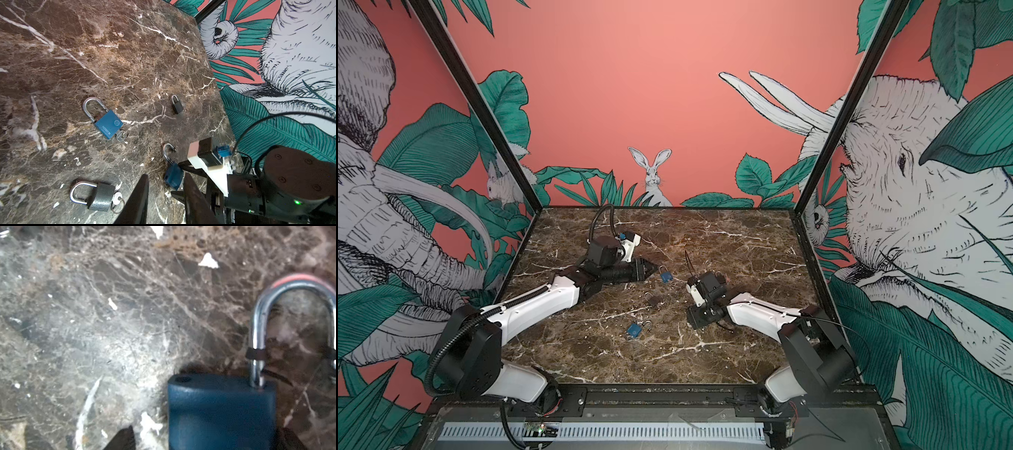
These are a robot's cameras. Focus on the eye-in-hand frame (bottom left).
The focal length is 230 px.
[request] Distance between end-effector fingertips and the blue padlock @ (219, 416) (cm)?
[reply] 1.4 centimeters
